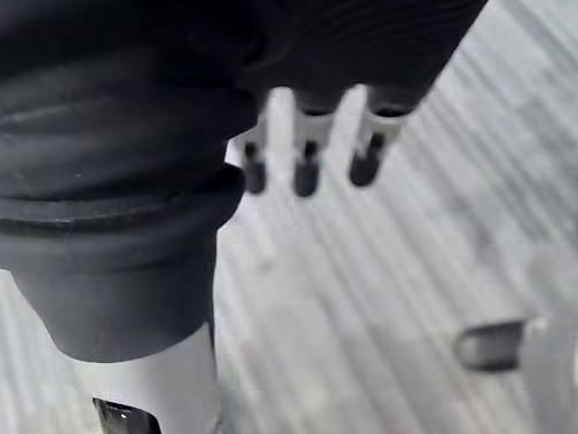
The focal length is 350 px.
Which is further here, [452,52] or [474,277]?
[474,277]

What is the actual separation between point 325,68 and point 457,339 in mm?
586

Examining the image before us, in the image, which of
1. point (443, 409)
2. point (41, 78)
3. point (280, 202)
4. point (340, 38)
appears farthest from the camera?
point (280, 202)

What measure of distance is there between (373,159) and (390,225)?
1.688 feet

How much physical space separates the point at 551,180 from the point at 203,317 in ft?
2.234

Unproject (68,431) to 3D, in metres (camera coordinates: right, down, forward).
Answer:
(-0.463, 0.449, 0.712)

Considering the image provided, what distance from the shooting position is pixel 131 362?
0.066 m

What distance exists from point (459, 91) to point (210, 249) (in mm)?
727

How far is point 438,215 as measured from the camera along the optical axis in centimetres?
60.2

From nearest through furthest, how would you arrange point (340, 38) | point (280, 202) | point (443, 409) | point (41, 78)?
point (41, 78)
point (340, 38)
point (443, 409)
point (280, 202)

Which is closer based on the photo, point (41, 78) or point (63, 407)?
point (41, 78)

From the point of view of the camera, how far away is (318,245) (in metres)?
0.652

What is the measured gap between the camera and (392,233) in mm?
616

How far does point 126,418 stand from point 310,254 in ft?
1.920

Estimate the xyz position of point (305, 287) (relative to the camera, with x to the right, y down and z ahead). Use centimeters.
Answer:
(3.0, 13.4, 64.1)

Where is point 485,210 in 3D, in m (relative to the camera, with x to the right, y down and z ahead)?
(0.338, -0.011, 0.582)

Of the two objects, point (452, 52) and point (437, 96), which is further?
point (437, 96)

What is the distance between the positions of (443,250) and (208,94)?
0.609 metres

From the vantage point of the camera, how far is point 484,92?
64.4 centimetres

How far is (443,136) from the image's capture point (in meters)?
0.640

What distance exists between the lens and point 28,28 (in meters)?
0.035

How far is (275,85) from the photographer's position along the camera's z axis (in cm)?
6.9

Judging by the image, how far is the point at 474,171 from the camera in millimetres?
606
